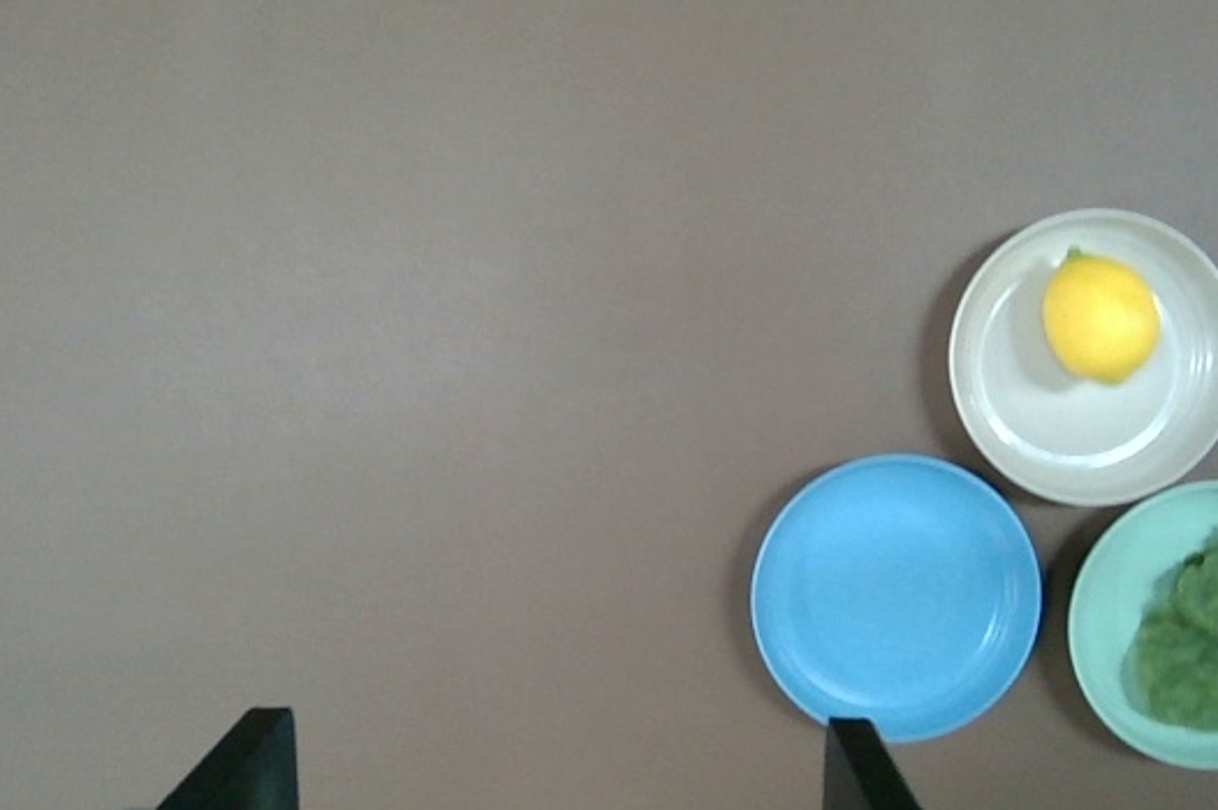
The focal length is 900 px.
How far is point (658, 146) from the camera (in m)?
0.626
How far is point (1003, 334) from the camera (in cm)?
61.8
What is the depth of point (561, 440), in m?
0.637
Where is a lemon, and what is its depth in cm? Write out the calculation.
Position in the image: (1103, 325)
Edges: (1044, 300), (1158, 338)
Apparent size = √((1158 - 1044)² + (338 - 300)²) = 120 px
Real size ≈ 7.3 cm
Distance = focal length × real size / apparent size = 900 × 7.3 / 120 = 54.8 cm
